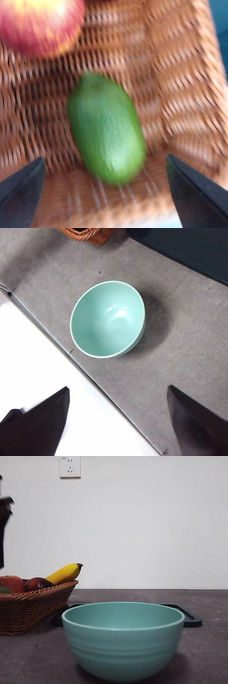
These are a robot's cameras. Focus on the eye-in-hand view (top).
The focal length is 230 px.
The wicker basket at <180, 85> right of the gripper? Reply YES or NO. YES
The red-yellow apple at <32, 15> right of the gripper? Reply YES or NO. NO
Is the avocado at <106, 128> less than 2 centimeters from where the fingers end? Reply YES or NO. NO
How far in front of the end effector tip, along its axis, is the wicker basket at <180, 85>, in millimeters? 85 millimeters
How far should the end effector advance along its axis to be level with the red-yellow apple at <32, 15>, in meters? 0.057 meters
